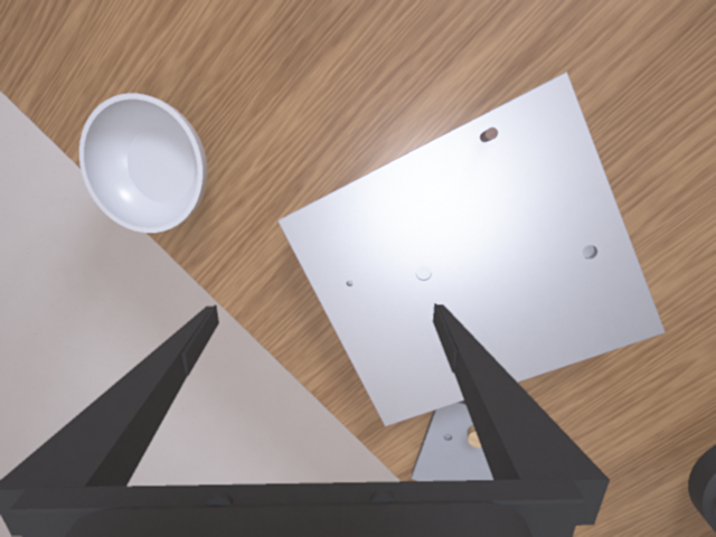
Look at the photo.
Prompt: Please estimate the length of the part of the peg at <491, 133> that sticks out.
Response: 0.024 m.

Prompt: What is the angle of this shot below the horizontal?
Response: 73 degrees.

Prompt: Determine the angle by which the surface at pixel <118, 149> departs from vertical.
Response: 55 degrees.

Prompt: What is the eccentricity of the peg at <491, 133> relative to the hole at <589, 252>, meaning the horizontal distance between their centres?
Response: 0.093 m.

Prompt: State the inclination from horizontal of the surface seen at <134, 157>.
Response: 0 degrees.

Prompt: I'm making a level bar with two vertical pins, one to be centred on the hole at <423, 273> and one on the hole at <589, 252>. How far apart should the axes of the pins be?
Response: 0.099 m.

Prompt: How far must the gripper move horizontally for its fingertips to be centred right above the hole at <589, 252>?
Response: 0.141 m.

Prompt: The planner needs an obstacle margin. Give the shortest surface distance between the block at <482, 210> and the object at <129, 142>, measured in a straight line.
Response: 0.066 m.

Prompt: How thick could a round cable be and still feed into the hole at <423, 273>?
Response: 0.010 m.

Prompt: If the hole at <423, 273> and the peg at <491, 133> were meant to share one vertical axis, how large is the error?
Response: 0.089 m.

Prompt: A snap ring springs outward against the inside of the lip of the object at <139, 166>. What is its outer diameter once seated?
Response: 0.091 m.

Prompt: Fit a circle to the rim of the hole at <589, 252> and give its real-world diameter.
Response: 0.009 m.

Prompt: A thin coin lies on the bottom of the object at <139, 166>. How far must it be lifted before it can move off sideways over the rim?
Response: 0.024 m.

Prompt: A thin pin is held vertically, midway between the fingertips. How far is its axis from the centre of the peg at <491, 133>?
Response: 0.110 m.

